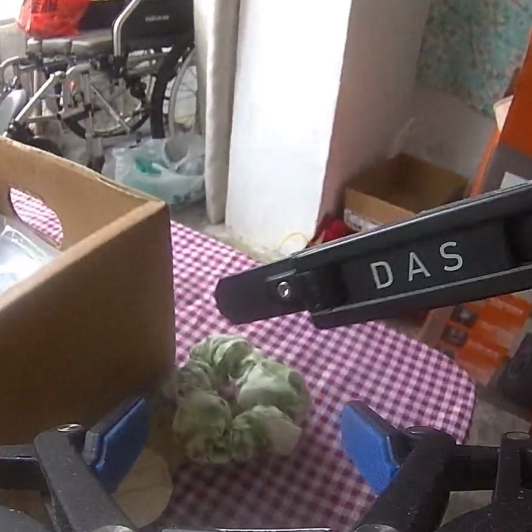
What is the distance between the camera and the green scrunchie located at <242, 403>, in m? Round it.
Roughly 0.22 m from the viewpoint.
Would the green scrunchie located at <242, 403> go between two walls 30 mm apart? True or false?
false
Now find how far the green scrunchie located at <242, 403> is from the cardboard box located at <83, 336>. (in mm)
Around 87 mm.
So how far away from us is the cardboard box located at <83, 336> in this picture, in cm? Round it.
I'd estimate 18 cm.
